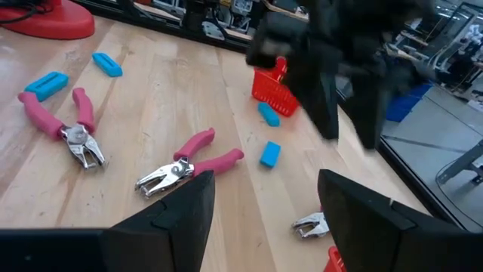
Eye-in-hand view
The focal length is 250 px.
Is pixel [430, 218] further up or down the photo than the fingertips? Down
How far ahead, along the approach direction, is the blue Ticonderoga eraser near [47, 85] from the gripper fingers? 20.9 cm
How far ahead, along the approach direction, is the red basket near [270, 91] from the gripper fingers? 35.8 cm
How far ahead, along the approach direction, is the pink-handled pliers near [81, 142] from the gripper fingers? 13.6 cm
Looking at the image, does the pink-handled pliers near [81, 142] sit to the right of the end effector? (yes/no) No
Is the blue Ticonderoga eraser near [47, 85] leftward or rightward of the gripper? Left
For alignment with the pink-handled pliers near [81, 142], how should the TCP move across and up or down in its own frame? Left: 17.7 cm, then down: 3.7 cm
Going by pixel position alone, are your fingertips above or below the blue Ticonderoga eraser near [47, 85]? Below
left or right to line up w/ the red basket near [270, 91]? Right
